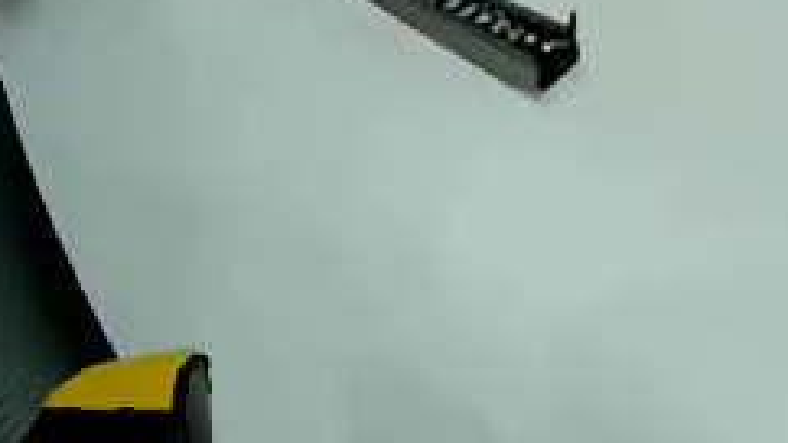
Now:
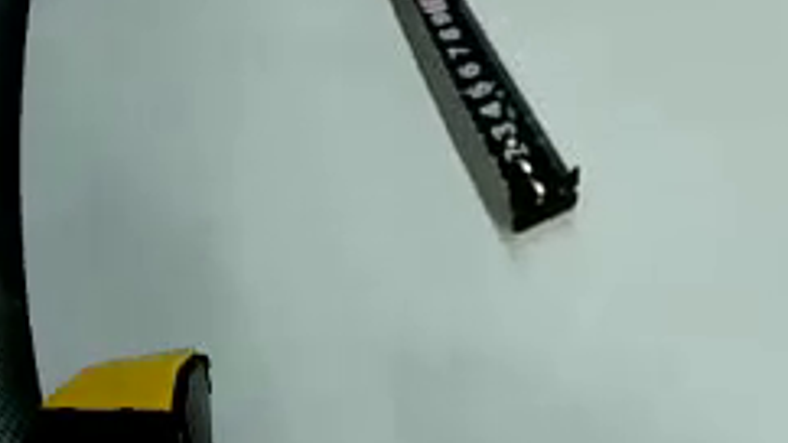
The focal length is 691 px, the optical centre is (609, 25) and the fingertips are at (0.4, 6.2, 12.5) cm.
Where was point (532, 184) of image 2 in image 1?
[539, 47]
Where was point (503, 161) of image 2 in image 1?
[511, 41]
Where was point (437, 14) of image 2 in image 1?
out of view
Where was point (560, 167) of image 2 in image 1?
[556, 26]
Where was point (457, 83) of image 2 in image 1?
[448, 15]
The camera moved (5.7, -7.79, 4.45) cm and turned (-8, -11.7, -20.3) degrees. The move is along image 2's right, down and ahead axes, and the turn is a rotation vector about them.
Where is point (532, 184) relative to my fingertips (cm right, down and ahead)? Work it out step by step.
In image 1: (539, 47)
Lens distortion: small
Corrected for the turn = (539, 47) rotated by (8, 11.7, 20.3) degrees = (692, -49)
Disparity in y = -49 - 184 = -233 px
Pixels from centre = -49 - 25 = -74 px
Depth = (focal length * move down - pixels from centre * move ahead) / disparity = (691 * (-7.79) - (-74) * 4.45) / (-233) = (-5382.89 - (-329.3)) / (-233) = -5053.59 / (-233) = 21.7 cm
Right of the camera = (x - centre x) * depth / focal length = (532 - 609) * 21.7 / 691 = -2.4 cm
Down from the camera = (y - centre y) * depth / focal length = (184 - 25) * 21.7 / 691 = 5.0 cm
Offset = (right, down, depth) - fingertips = (-2.4, 5.0, 21.7) - (0.4, 6.2, 12.5) = (-2.8, -1.2, 9.2) cm
Would the fingertips close on that exact spot? no
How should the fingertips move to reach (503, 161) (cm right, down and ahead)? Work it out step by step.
In image 1: (511, 41)
Lens distortion: small
Corrected for the turn = (511, 41) rotated by (8, 11.7, 20.3) degrees = (667, -64)
Disparity in y = -64 - 161 = -225 px
Pixels from centre = -64 - 25 = -89 px
Depth = (focal length * move down - pixels from centre * move ahead) / disparity = (691 * (-7.79) - (-89) * 4.45) / (-225) = (-5382.89 - (-396.05)) / (-225) = -4986.84 / (-225) = 22.2 cm
Right of the camera ~ -3.5 cm
Down from the camera ~ 4.5 cm
Offset = (right, down, depth) - fingertips = (-3.5, 4.5, 22.2) - (0.4, 6.2, 12.5) = (-3.9, -1.7, 9.7) cm
Would the fingertips close on that exact spot? no
